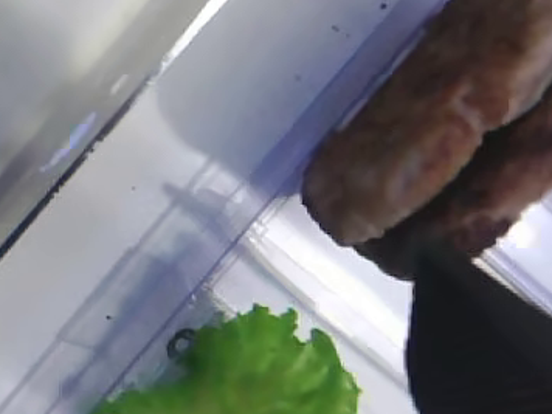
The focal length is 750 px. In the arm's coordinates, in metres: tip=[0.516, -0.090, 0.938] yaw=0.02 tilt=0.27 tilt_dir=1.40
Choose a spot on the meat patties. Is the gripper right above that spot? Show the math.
Meat patties: at (469, 131)
Spot straight below the gripper: (173, 156)
Offset right in the picture ≈ 0.058 m
Offset up in the picture ≈ 0.020 m
Picture right, in the arm's axes = (cos(yaw), sin(yaw)) = (cos(0.02), sin(0.02)) = (1.000, 0.020)
Picture up, in the arm's axes = (-sin(yaw), cos(yaw)) = (-0.020, 1.000)
Move = offset right × picture right + offset up × picture up = 0.058 × (1.000, 0.020) + 0.020 × (-0.020, 1.000) = (0.058, 0.021) m
New position = tip + move = (0.516, -0.090) + (0.058, 0.021) = (0.574, -0.069) m
Length of the move = √(0.058² + 0.021²) = 0.062 m
Lined up (within 0.02 m)? 0.062 ≥ 0.02, so no
